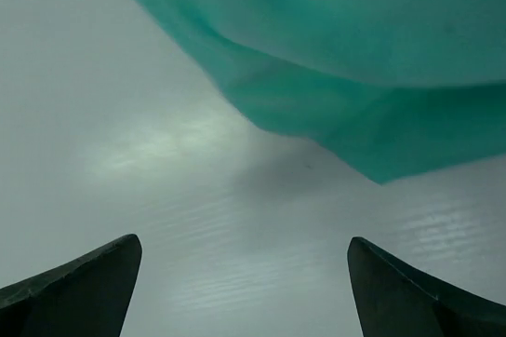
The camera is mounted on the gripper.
(1) How far is the teal t-shirt near (x=369, y=72) laterally from where the fingertips are?
A: right by 0.067 m
B: left by 0.067 m
Solution: A
(2) Need depth of the teal t-shirt near (x=369, y=72) from the camera.
A: 0.098 m
B: 0.199 m
Solution: B
